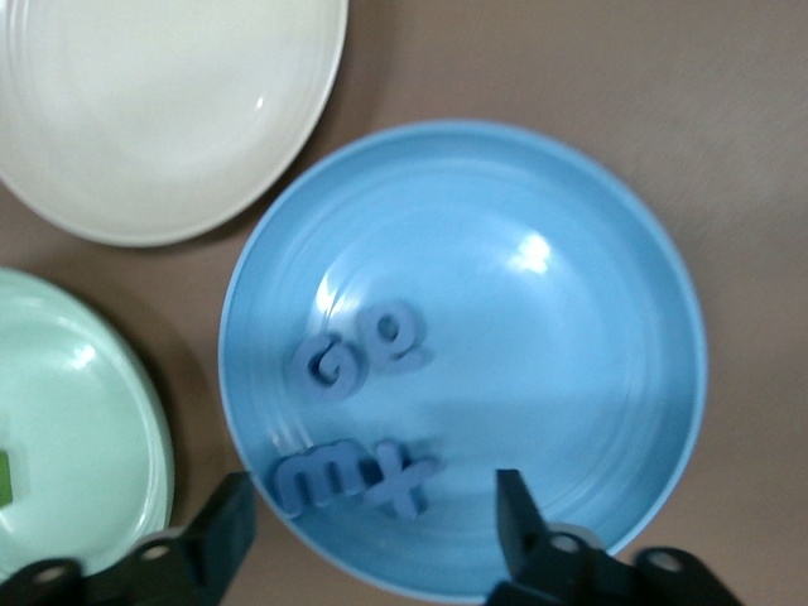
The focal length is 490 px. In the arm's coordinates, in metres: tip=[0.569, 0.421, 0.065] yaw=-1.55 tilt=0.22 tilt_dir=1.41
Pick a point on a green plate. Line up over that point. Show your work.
Green plate: pixel (85, 445)
Spot straight below the gripper: (410, 424)
Gap right in the image ≈ -0.177 m
Gap up in the image ≈ -0.020 m
Image right, in the arm's axes = (cos(yaw), sin(yaw)) = (cos(-1.55), sin(-1.55)) = (0.021, -1.000)
Image up, in the arm's axes = (-sin(yaw), cos(yaw)) = (1.000, 0.021)
Move = gap right × image right + gap up × image up = -0.177 × (0.021, -1.000) + (-0.020) × (1.000, 0.021) = (-0.024, 0.177) m
Target = tip + move = (0.569, 0.421) + (-0.024, 0.177) = (0.545, 0.598) m
Length of the move = √((-0.024)² + 0.177²) = 0.179 m
Lined up before the move (within 0.02 m)? 0.179 ≥ 0.02, so no
